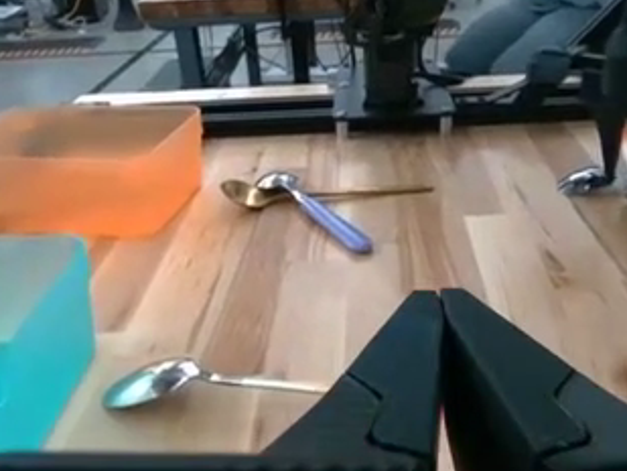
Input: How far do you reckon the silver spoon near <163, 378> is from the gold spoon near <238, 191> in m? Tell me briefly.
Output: From the silver spoon near <163, 378> to the gold spoon near <238, 191> it is 0.23 m.
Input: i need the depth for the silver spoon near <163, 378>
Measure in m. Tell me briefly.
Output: Measured from the camera, the silver spoon near <163, 378> is 0.34 m away.
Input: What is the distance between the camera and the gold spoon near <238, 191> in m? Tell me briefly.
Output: In camera coordinates, the gold spoon near <238, 191> has a depth of 0.55 m.
